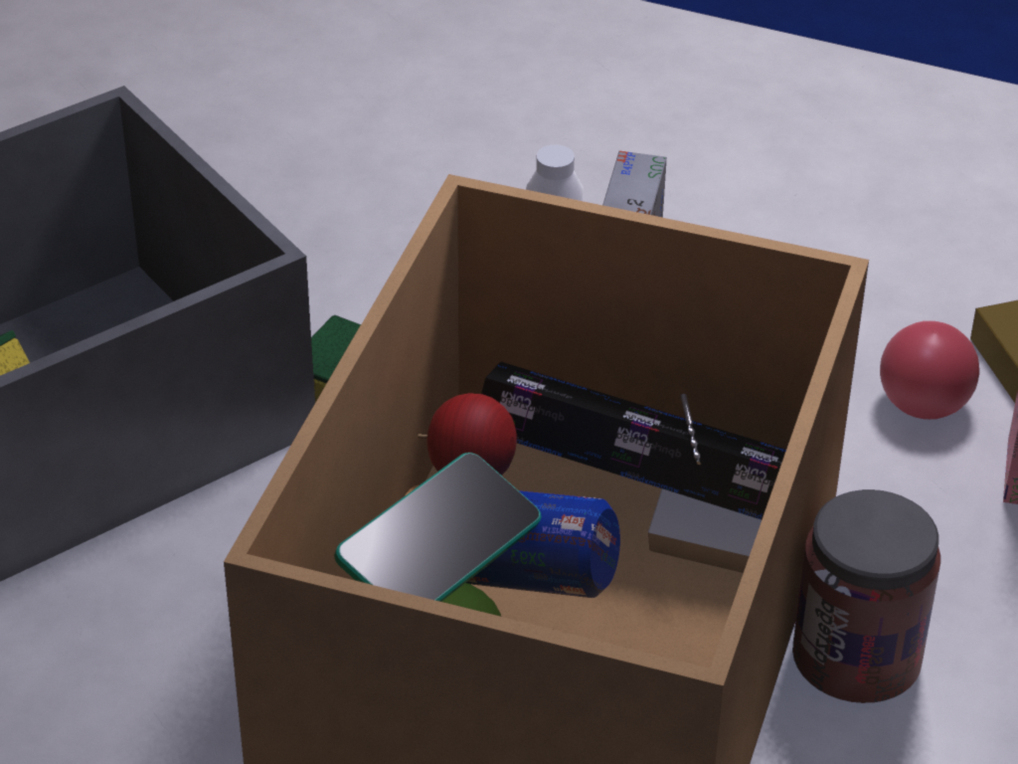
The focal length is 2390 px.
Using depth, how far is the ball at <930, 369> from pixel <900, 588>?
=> 28 centimeters
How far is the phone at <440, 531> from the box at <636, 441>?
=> 20 centimeters
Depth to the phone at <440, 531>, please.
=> 151 centimeters
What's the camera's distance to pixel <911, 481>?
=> 176 centimeters
